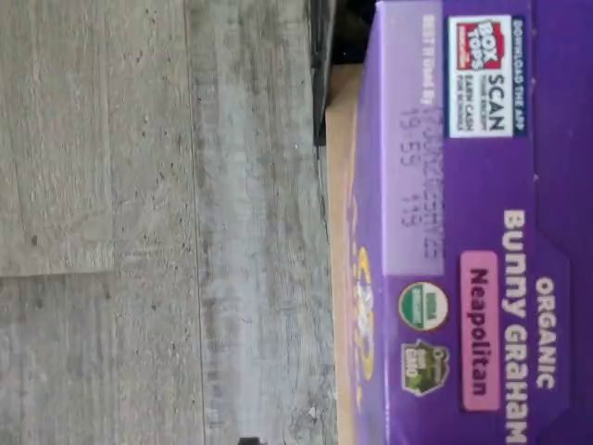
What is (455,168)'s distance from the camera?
0.114 meters

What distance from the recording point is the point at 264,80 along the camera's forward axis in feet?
1.288

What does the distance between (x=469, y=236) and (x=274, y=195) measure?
28.3cm

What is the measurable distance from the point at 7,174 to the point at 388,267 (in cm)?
35.4

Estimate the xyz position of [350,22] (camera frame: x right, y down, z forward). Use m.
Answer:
(0.022, -0.102, 0.272)

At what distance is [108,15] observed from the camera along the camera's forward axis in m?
0.392

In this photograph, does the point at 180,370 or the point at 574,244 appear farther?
the point at 180,370

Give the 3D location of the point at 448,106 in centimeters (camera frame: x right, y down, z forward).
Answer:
(2.9, -2.6, 11.4)

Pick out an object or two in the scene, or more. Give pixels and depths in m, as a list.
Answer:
- purple box [481, 242]: 0.113 m

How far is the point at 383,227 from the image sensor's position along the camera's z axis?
11.5 cm

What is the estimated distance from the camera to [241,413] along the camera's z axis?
1.255 feet

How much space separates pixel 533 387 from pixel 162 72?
345mm

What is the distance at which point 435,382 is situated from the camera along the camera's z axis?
11.3cm

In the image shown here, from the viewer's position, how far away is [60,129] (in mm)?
388

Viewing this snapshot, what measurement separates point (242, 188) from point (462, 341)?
11.48 inches

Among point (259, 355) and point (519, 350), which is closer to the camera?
point (519, 350)

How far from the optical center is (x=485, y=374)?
0.368ft

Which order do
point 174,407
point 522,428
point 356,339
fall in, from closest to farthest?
point 522,428 → point 356,339 → point 174,407
